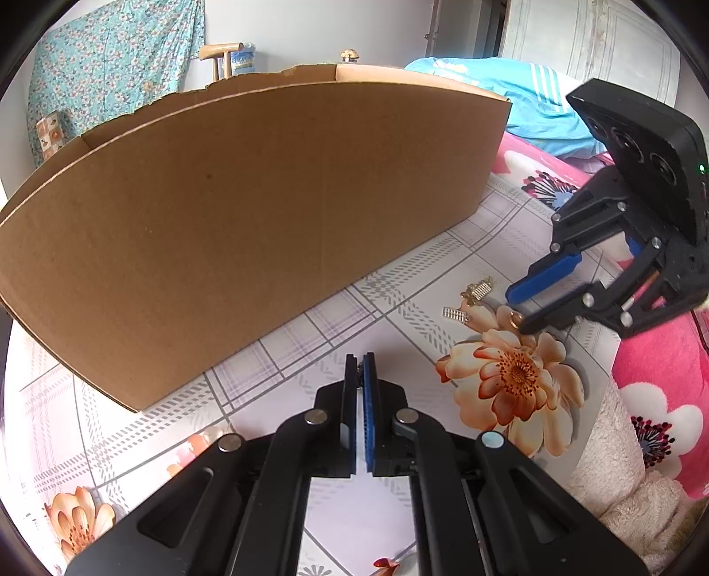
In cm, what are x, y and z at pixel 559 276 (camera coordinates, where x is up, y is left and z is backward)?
(1.4, -13.2, -13.9)

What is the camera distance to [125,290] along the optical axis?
2.48 inches

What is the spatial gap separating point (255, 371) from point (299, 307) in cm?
4.0

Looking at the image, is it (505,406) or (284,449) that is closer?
(284,449)

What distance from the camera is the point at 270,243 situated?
0.098m

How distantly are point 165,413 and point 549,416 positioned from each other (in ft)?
0.669

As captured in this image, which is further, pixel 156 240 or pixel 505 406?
pixel 505 406

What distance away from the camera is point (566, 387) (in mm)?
125

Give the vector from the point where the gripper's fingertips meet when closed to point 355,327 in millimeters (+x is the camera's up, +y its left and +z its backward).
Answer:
(19, 0, -15)

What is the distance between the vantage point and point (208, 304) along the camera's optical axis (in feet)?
0.312

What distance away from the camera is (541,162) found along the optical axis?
32.7 centimetres

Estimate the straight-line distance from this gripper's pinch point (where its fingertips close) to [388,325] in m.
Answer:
0.033

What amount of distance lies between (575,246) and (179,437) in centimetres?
24.6

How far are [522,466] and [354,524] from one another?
0.075 meters

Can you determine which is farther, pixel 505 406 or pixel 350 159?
pixel 505 406

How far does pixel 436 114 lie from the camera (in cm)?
10.2

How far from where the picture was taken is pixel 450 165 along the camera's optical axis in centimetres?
14.3

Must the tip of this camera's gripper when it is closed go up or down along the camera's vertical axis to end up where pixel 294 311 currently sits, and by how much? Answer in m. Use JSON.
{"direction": "up", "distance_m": 0.028}

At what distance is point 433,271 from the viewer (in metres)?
0.178

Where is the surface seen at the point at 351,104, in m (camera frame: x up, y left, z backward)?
(0.065, 0.001, -0.075)

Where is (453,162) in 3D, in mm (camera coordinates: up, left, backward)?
(81, -59, -142)

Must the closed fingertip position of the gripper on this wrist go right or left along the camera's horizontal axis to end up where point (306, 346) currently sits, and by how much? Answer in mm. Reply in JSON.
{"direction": "left", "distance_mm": 25}

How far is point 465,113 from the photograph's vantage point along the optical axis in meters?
0.113

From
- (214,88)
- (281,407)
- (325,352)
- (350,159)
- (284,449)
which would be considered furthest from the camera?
(214,88)

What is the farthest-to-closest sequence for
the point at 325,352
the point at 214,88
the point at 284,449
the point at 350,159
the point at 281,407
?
the point at 214,88, the point at 325,352, the point at 281,407, the point at 350,159, the point at 284,449

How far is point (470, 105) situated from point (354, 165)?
84mm

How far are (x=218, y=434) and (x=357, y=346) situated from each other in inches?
3.25
